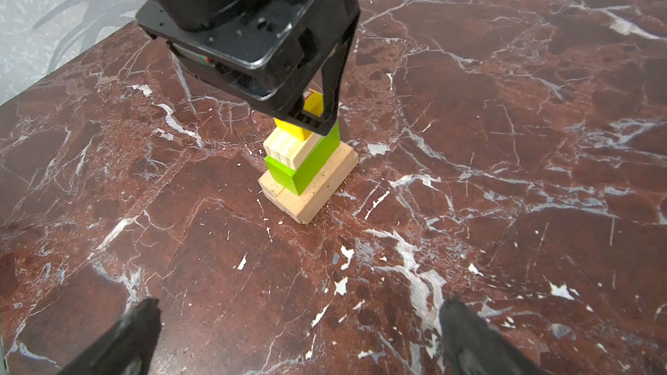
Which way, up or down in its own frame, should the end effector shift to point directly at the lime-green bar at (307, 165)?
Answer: down
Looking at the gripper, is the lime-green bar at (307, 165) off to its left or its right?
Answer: right
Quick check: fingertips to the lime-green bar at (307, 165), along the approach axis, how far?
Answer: about 13.0 cm
